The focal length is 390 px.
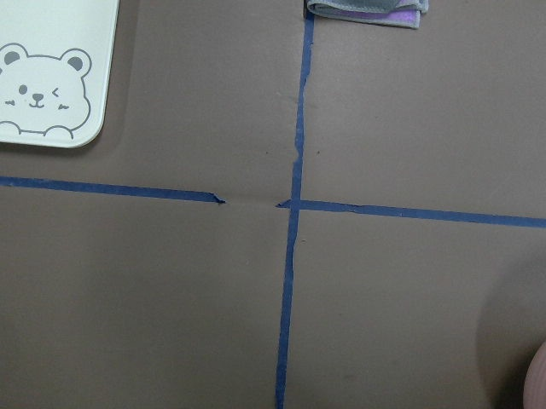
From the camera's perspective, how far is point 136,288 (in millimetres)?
401

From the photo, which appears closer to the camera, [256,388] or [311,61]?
[256,388]

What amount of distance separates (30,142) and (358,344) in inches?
15.64

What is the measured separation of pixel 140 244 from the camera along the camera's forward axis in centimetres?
40.6

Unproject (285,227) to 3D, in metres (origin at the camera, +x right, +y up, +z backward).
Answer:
(0.012, -0.026, -0.412)

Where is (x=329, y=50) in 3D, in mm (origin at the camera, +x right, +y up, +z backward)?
(61, 167, -431)

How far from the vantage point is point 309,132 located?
422 millimetres

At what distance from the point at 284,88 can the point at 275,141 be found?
60mm

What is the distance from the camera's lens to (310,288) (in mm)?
407

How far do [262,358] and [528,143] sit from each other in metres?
0.365

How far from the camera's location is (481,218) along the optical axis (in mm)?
419

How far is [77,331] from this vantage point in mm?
396

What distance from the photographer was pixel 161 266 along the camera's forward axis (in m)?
0.404

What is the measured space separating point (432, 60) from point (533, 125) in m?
0.131

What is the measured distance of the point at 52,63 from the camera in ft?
1.379

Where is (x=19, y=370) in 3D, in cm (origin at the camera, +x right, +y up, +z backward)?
(-25.4, -16.7, -39.1)

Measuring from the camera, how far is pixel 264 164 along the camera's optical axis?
41.7cm

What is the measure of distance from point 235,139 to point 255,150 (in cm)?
2.5

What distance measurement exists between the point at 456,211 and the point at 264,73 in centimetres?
25.3

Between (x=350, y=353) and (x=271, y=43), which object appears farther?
(x=271, y=43)

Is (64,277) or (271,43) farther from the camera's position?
(271,43)
